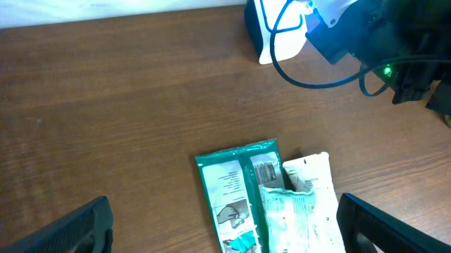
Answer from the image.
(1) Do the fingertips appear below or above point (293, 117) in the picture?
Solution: Below
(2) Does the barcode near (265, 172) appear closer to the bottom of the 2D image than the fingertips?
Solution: No
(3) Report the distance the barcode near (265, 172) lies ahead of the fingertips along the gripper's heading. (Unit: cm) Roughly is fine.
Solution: 23 cm
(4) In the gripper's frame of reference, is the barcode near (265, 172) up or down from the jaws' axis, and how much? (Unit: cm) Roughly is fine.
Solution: Down 16 cm
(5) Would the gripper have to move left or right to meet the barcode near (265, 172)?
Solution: Right
